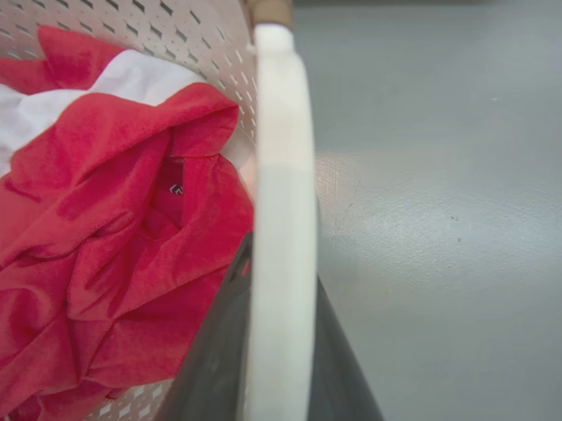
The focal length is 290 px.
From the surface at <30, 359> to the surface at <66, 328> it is 1.9 centimetres.
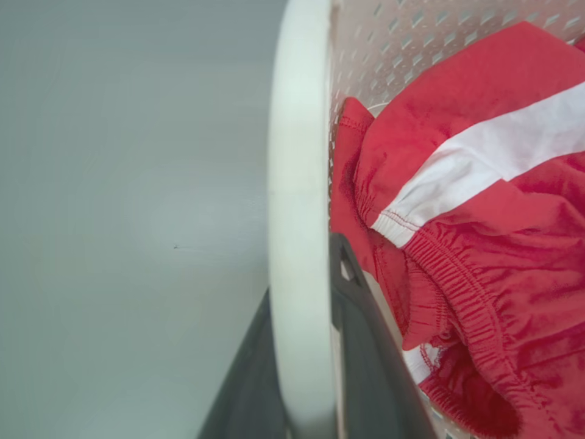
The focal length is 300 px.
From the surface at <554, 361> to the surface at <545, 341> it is 1.1 centimetres.
